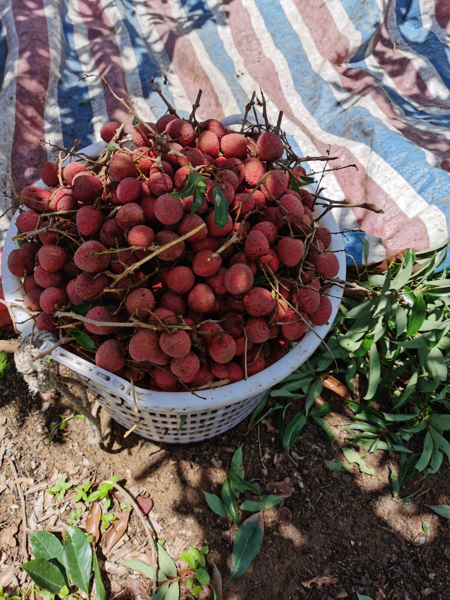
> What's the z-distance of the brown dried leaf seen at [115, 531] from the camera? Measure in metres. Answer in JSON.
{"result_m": 0.64}
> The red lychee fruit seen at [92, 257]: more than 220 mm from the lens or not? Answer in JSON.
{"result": true}
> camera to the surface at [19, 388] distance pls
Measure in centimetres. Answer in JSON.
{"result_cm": 77}
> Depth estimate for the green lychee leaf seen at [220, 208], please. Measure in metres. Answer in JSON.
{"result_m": 0.45}
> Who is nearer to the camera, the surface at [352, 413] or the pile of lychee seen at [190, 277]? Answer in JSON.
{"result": "pile of lychee seen at [190, 277]"}
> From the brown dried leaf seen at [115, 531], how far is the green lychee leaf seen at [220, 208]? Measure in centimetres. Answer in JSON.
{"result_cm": 46}
